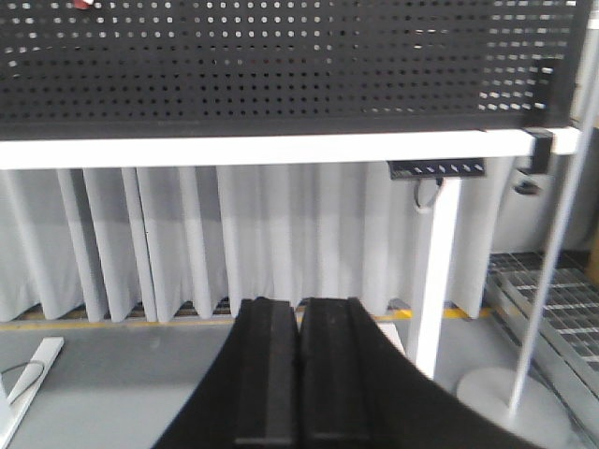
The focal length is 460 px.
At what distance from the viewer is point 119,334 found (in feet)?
5.064

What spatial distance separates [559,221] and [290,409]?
42.88 inches

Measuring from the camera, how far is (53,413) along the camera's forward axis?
1261 millimetres

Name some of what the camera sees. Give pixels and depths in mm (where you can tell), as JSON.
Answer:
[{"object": "table leg", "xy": [435, 272], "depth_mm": 1024}, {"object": "stand pole", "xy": [552, 235]}]

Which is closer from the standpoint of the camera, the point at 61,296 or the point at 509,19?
the point at 509,19

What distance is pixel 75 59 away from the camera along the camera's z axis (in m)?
0.569

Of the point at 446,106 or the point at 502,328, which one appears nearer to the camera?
the point at 446,106

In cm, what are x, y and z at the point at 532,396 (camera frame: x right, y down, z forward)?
(63.1, 50.7, 126.8)

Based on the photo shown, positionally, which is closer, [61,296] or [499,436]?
[499,436]

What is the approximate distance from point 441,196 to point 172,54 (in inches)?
23.40

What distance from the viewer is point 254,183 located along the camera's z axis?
4.714ft

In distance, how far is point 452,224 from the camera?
0.968 metres

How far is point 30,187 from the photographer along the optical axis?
4.510 feet

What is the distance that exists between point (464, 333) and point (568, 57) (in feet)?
3.713

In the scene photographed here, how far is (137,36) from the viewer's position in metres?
0.564

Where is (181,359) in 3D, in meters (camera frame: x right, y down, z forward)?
(-0.364, 0.463, 1.435)

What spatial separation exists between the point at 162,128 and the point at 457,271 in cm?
125.0

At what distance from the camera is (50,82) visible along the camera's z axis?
57.7 centimetres
